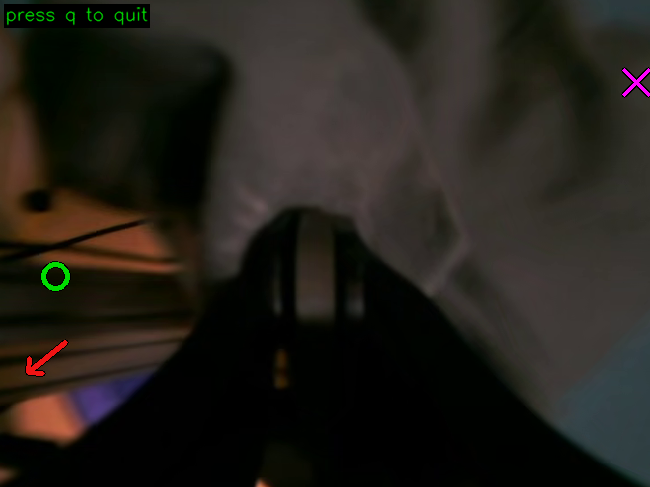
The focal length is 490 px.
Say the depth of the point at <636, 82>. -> About 6.6 inches
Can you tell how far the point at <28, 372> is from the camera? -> About 10.1 inches
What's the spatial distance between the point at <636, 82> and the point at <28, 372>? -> About 12.0 inches
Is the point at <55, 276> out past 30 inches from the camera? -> No
